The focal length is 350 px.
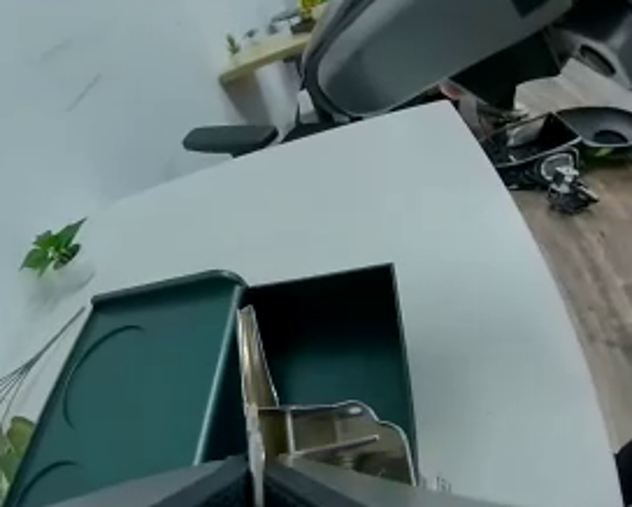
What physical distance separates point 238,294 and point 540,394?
194 mm

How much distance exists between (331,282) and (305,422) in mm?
112

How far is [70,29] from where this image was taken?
549 millimetres

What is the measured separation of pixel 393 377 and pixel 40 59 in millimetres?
736

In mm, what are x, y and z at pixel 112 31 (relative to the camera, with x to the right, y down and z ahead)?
(-463, -552, 679)

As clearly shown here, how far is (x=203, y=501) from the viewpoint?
69 millimetres

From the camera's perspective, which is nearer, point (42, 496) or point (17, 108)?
point (42, 496)

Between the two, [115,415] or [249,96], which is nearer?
[115,415]

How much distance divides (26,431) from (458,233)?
0.434 metres

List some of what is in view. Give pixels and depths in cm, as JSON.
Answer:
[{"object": "open box", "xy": [335, 340], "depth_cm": 24.6}]

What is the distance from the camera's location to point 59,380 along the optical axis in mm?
203

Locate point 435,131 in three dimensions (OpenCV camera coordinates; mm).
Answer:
(148, -148, 422)

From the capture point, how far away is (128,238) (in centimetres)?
46.7

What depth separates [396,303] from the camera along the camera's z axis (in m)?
0.193

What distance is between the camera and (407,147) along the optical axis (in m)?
0.412

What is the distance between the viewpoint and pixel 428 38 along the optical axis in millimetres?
85

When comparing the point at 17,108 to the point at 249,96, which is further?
the point at 249,96

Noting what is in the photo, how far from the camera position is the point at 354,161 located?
1.390 ft
